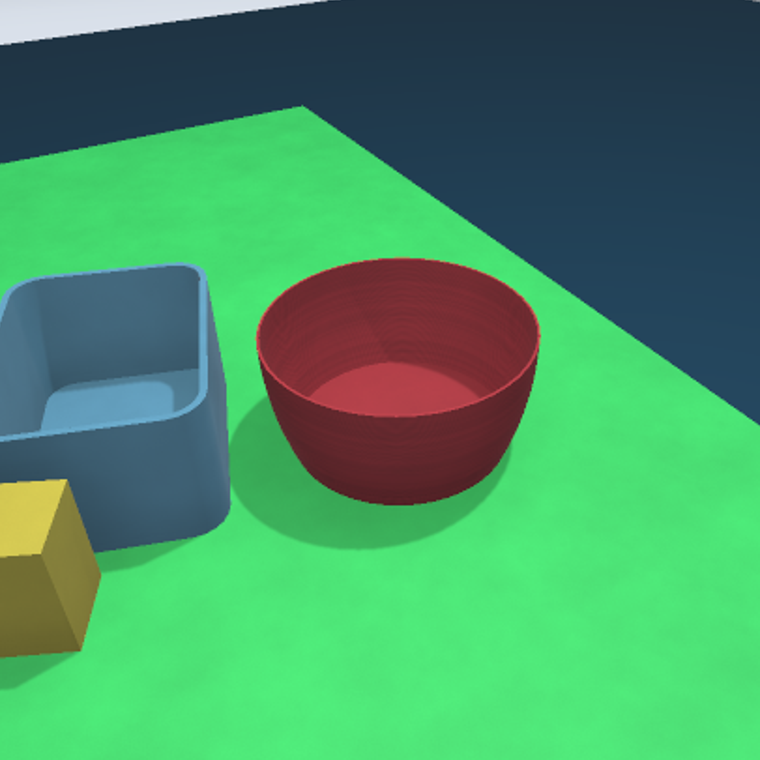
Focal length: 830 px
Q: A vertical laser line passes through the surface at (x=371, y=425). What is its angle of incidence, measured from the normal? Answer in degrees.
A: approx. 89°
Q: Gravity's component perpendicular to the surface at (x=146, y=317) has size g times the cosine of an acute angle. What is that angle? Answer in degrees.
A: approx. 90°
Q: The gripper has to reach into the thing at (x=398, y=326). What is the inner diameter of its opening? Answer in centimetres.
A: approx. 17.0 centimetres
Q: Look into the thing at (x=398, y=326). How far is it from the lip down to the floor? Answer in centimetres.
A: approx. 7.9 centimetres
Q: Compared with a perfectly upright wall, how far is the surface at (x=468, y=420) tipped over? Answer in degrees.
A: approx. 3°
